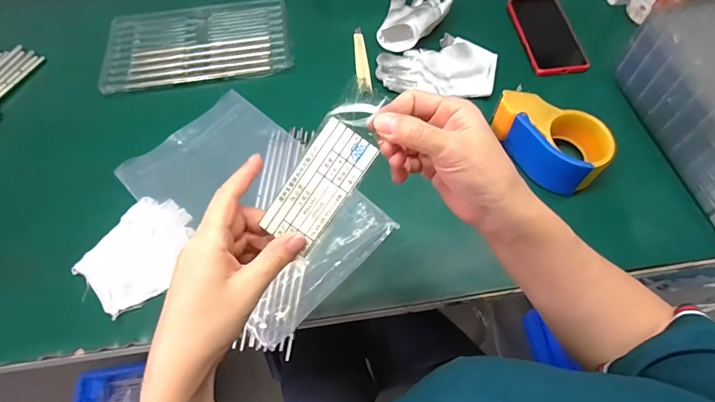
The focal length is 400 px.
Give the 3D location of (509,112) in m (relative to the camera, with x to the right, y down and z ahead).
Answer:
(0.181, -0.106, 0.480)

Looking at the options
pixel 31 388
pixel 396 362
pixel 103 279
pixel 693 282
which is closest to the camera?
pixel 103 279

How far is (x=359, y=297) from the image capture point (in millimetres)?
578

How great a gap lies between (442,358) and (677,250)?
1.081 ft

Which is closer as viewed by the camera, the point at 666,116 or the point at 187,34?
the point at 666,116

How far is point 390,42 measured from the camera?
606mm

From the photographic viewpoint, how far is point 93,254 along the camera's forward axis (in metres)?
0.461

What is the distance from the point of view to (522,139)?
478mm

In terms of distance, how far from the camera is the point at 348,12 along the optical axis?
69.7 centimetres

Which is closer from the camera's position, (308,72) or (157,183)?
(157,183)

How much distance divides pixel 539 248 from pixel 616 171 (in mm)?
376

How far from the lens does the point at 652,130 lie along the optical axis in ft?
1.681

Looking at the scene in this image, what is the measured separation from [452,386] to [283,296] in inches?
8.45

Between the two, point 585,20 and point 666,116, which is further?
point 585,20

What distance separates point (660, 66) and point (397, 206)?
0.363 meters

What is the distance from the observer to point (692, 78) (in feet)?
1.478

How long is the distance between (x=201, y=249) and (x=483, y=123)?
20.8 cm

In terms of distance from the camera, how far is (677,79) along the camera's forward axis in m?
0.465

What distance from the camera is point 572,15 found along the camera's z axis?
2.242 ft

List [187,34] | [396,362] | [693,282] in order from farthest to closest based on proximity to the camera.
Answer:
1. [693,282]
2. [187,34]
3. [396,362]

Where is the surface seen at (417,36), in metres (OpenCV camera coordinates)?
(0.086, -0.234, 0.570)

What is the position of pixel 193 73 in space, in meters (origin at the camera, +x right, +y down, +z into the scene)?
(-0.244, -0.189, 0.596)

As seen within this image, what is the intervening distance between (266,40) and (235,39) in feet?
0.157
